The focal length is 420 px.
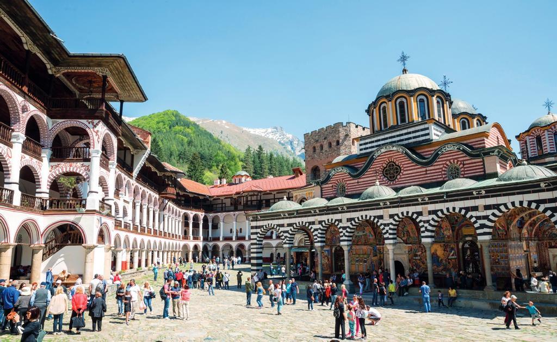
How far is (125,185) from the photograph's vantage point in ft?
98.4

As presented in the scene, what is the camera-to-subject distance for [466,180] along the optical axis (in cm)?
1895

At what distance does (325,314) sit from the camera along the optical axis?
49.9 ft

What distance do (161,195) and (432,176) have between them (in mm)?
25162

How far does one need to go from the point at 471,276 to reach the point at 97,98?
2116cm

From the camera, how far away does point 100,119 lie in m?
20.9

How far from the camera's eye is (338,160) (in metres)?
28.8

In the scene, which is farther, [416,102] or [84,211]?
[416,102]

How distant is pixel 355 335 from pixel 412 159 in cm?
1406

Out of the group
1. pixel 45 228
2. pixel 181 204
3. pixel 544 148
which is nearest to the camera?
pixel 45 228

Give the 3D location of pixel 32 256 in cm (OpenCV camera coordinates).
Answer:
(-1124, 393, 1906)

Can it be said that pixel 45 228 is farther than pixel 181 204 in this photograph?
No

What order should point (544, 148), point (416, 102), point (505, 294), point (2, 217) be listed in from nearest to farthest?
point (505, 294), point (2, 217), point (416, 102), point (544, 148)

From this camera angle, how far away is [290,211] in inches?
971

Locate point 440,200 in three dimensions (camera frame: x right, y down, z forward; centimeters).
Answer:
(720, 130, 1852)

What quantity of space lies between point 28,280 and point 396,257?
18.5 meters

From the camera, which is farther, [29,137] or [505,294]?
[29,137]

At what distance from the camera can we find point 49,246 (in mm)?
20266

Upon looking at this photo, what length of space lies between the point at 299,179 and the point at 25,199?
3665 cm

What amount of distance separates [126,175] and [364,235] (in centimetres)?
1726

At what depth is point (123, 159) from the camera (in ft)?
100

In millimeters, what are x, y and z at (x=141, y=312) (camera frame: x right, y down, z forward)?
(-4630, 4805, 14125)

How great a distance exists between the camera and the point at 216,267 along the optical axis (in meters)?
30.4
